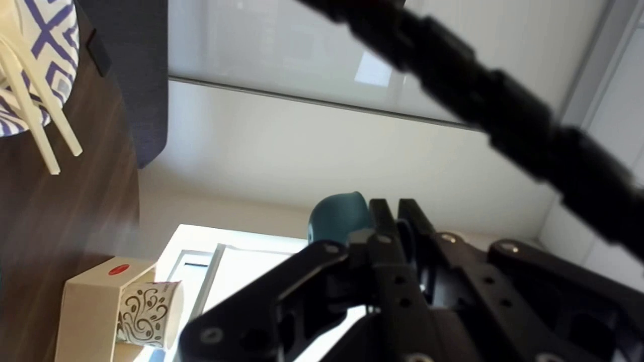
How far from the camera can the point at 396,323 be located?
0.079m

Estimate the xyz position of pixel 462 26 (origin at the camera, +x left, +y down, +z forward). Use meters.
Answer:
(-0.583, -0.663, 1.571)

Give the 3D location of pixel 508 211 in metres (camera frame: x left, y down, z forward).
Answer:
(-1.005, 0.160, 2.018)

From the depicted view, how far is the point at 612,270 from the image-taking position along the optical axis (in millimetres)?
1615

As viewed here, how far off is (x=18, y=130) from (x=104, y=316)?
25.9 centimetres

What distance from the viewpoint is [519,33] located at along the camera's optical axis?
1.587 metres

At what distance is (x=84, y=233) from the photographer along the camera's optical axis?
45.6 cm

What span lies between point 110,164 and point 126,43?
101.2cm

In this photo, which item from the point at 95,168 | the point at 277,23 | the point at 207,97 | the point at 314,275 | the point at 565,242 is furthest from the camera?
the point at 565,242

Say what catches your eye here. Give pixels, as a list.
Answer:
- cup (338,218)

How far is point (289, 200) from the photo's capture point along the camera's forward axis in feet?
6.468

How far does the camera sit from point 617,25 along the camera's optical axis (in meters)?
1.560

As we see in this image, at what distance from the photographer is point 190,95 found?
1729mm

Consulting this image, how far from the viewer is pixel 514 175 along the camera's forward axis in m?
1.921

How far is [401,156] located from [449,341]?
1.833 metres

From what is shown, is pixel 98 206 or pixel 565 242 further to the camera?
pixel 565 242

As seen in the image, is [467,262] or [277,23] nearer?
[467,262]

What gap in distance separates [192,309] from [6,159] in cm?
119.2
